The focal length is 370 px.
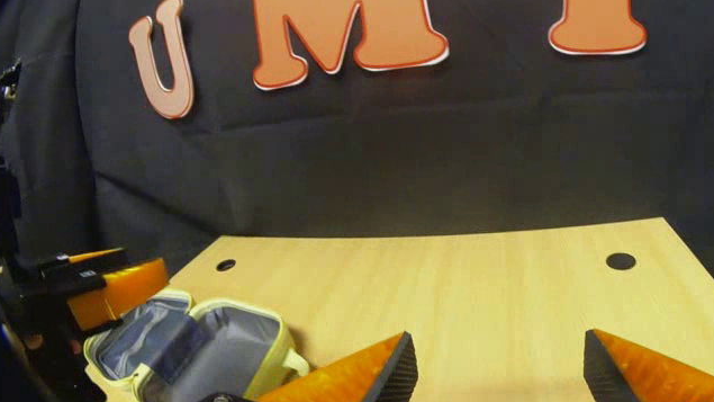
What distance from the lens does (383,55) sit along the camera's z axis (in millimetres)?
531

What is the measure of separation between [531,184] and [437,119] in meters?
0.209

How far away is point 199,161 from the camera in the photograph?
2.692ft

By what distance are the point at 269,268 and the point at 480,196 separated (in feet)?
1.532

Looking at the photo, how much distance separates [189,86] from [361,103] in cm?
39.6

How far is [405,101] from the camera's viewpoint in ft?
1.883

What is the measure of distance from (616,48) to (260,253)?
0.840 meters

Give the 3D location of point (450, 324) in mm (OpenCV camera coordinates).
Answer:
(124, 199, 489)

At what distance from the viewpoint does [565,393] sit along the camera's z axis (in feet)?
1.037

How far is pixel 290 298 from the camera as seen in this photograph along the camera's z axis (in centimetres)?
65.0

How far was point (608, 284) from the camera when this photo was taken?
453 millimetres

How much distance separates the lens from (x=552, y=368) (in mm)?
357

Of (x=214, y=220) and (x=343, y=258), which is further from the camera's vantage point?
(x=214, y=220)

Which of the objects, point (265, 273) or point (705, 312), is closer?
point (705, 312)

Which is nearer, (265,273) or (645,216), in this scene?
(645,216)

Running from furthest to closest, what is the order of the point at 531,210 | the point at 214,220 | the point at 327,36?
the point at 214,220
the point at 531,210
the point at 327,36

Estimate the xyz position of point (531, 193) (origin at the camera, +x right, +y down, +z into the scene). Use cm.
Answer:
(30.6, -1.8, 60.5)

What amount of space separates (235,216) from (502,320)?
0.676 meters

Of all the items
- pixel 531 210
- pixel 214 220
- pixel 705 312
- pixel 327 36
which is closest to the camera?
pixel 705 312

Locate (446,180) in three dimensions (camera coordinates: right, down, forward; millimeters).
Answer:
(158, -42, 642)

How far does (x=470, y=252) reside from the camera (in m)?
0.648

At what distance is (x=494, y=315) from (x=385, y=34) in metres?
0.497

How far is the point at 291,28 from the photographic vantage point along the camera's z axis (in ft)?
1.801
